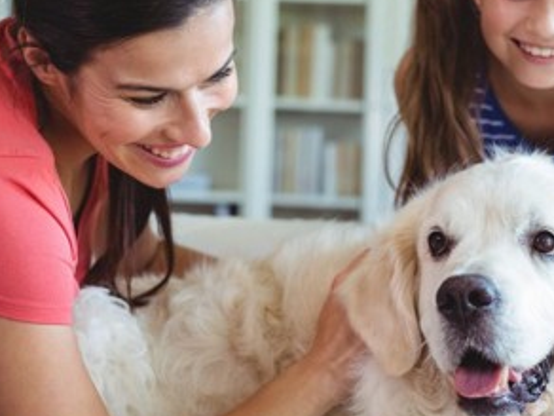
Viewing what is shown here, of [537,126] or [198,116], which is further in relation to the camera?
[537,126]

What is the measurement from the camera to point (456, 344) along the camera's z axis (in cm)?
156

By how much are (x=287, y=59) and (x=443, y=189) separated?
4.36 metres

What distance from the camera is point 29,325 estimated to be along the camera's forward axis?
4.78 ft

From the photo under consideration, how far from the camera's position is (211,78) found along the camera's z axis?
164cm

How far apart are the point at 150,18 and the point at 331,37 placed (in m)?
4.58

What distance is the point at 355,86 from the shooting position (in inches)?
237

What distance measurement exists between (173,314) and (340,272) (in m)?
0.30

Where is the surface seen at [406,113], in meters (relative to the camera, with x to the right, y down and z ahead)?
(0.29, -0.21, 2.59)

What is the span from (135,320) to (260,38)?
4133mm

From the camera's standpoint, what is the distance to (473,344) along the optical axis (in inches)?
60.7

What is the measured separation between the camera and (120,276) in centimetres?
206

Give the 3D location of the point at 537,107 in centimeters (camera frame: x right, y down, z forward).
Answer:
(59, -23, 261)

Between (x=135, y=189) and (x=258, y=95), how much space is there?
403 cm

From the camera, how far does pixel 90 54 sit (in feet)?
5.13

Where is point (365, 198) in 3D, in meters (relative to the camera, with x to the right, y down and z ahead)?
(0.45, -0.05, 5.93)

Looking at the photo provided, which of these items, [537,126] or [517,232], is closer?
[517,232]

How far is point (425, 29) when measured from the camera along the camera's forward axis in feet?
8.68

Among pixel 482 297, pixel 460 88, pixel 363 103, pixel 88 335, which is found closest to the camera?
pixel 482 297

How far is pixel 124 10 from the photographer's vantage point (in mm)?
1527

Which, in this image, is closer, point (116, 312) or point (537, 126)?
point (116, 312)

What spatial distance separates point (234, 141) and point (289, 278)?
4192mm

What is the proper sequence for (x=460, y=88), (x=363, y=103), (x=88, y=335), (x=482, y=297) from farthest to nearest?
1. (x=363, y=103)
2. (x=460, y=88)
3. (x=88, y=335)
4. (x=482, y=297)
